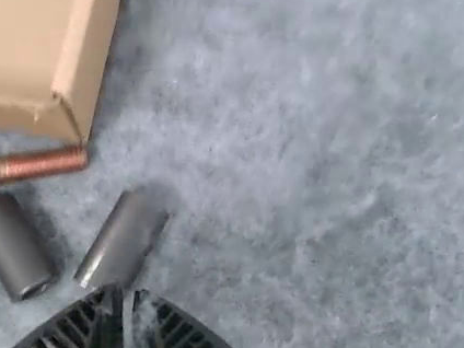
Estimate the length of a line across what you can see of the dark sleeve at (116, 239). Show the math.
True span ≈ 1.7 cm
Endpoints: (100, 230), (146, 256)
Span in the image = √((146 − 100)² + (256 − 230)²) = 53 px
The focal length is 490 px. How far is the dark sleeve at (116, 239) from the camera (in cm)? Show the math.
Distance = focal length × true span ÷ span in the image = 490 × 1.7 ÷ 53 = 15.7 cm
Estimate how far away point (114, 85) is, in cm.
18.3
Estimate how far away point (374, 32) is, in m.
0.184
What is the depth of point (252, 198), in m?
0.173
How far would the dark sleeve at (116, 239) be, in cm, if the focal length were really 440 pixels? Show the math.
Distance = focal length × true span ÷ span in the image = 440 × 1.7 ÷ 53 = 14.1 cm
